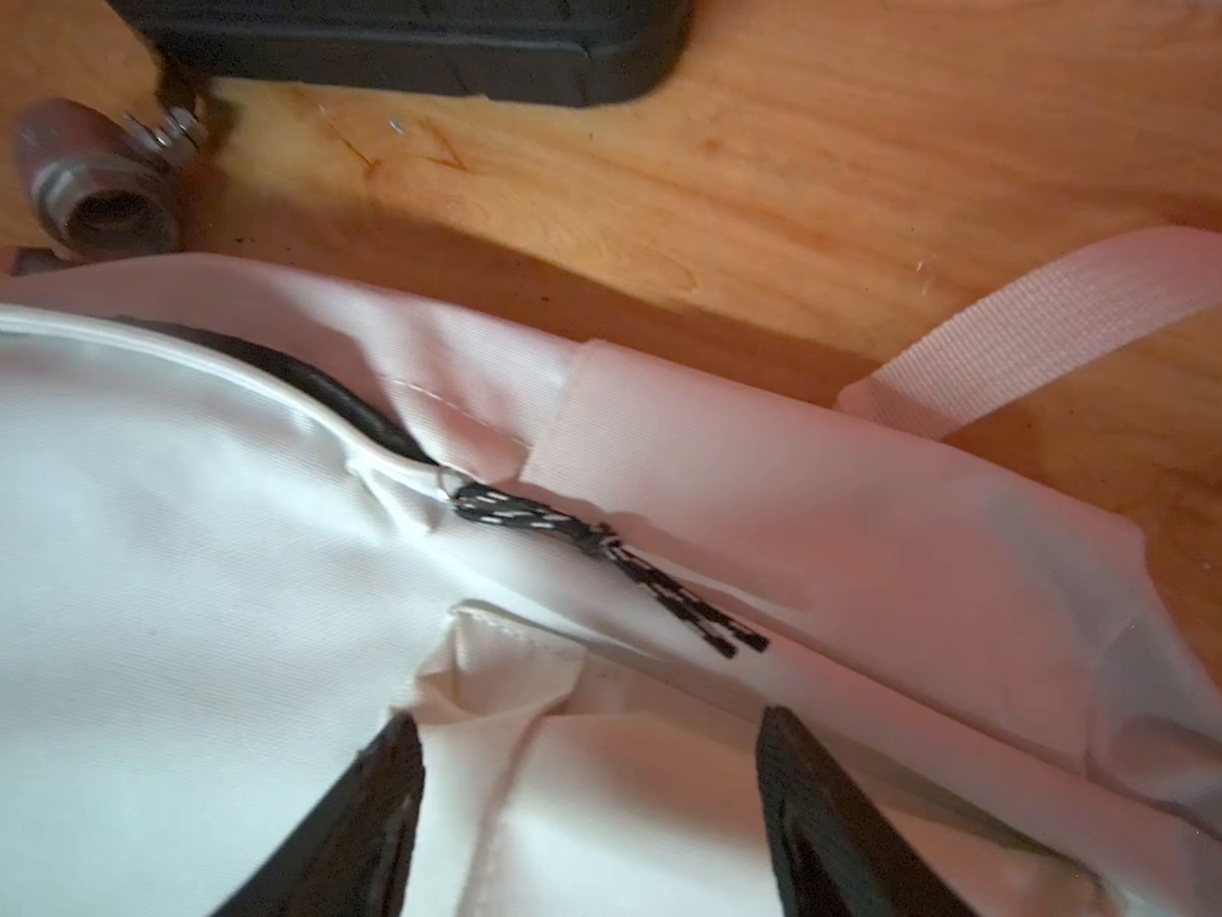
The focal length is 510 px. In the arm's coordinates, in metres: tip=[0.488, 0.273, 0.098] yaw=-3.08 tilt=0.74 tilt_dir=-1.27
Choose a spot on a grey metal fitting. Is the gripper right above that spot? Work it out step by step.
Grey metal fitting: at (97, 199)
Going straight down, the gripper lands at: (634, 668)
Offset right in the image ≈ -0.208 m
Offset up in the image ≈ 0.166 m
Image right, in the arm's axes = (cos(yaw), sin(yaw)) = (cos(-3.08), sin(-3.08)) = (-0.998, -0.062)
Image up, in the arm's axes = (-sin(yaw), cos(yaw)) = (0.062, -0.998)
Move = offset right * image right + offset up * image up = -0.208 * (-0.998, -0.062) + 0.166 * (0.062, -0.998) = (0.218, -0.153) m
Goal = tip + move = (0.488, 0.273) + (0.218, -0.153) = (0.706, 0.120) m
Distance to move = sqrt(0.218^2 + (-0.153)^2) = 0.266 m
Lined up (within 0.02 m)? 0.266 >= 0.02, so no
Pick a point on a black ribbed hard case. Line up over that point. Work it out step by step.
Black ribbed hard case: at (399, 39)
Going straight down, the gripper lands at: (634, 668)
Offset right in the image ≈ -0.076 m
Offset up in the image ≈ 0.205 m
Image right, in the arm's axes = (cos(yaw), sin(yaw)) = (cos(-3.08), sin(-3.08)) = (-0.998, -0.062)
Image up, in the arm's axes = (-sin(yaw), cos(yaw)) = (0.062, -0.998)
Move = offset right * image right + offset up * image up = -0.076 * (-0.998, -0.062) + 0.205 * (0.062, -0.998) = (0.089, -0.200) m
Goal = tip + move = (0.488, 0.273) + (0.089, -0.200) = (0.577, 0.073) m
Distance to move = sqrt(0.089^2 + (-0.200)^2) = 0.219 m
Already lined up (within 0.02 m)? 0.219 >= 0.02, so no
